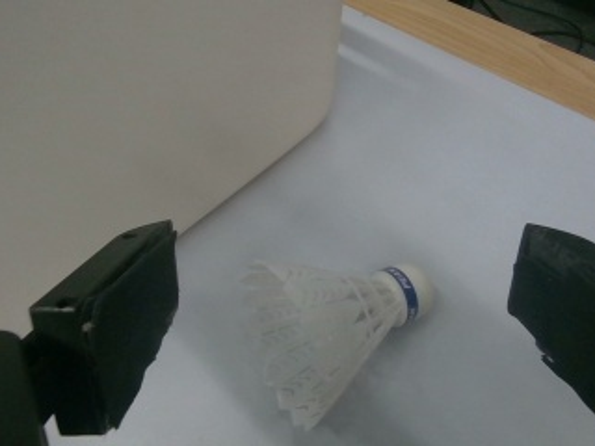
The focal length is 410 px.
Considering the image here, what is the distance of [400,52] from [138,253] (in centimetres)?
27.8

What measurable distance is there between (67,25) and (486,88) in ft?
0.850

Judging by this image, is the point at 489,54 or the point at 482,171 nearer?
the point at 482,171

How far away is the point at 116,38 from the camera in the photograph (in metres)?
0.113

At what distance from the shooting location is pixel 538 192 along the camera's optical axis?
0.226 metres

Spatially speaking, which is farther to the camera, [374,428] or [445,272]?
[445,272]

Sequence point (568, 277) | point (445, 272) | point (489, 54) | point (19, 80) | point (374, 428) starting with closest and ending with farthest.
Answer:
point (568, 277) → point (19, 80) → point (374, 428) → point (445, 272) → point (489, 54)

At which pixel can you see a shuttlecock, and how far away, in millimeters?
(331,322), 139 millimeters

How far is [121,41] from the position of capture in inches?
4.53

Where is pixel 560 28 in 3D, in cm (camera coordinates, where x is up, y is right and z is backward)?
(66.8, 90.4, -136.6)

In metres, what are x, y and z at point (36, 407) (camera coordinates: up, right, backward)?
(-0.022, -0.032, -0.049)

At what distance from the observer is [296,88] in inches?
7.75

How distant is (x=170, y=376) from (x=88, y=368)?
12.7cm

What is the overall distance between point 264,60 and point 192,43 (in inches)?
1.56

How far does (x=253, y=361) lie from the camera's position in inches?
7.09

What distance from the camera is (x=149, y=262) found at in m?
0.078

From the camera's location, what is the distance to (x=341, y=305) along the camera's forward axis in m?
0.145

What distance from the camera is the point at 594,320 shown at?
0.069 metres
